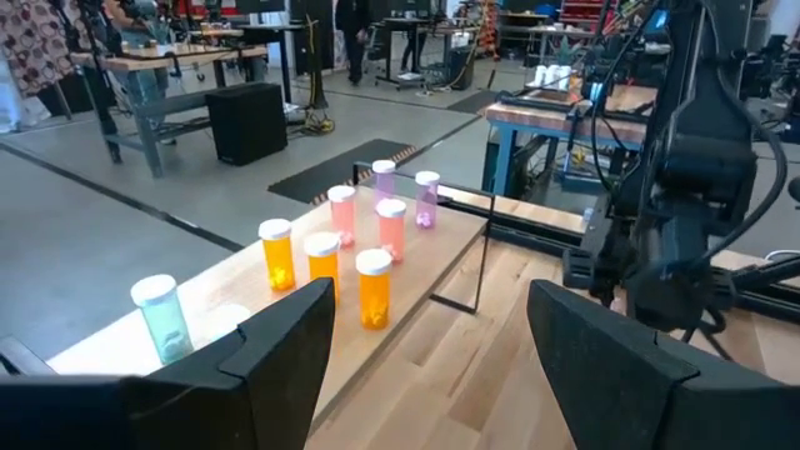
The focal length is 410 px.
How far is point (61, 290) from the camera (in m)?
1.882
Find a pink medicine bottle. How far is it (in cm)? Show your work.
Location: (426, 179)
Edges: (427, 171), (427, 228)
Apparent size = 228 - 171 = 57 px
Actual size ≈ 6.6 cm
Depth = focal length · actual size / apparent size = 410 · 6.6 / 57 = 47.5 cm
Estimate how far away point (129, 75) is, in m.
2.844
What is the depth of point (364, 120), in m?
4.606
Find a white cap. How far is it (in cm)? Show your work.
Location: (373, 260)
Edges: (355, 262), (390, 262)
Apparent size = 390 - 355 = 35 px
Actual size ≈ 2.6 cm
Depth = focal length · actual size / apparent size = 410 · 2.6 / 35 = 30.5 cm
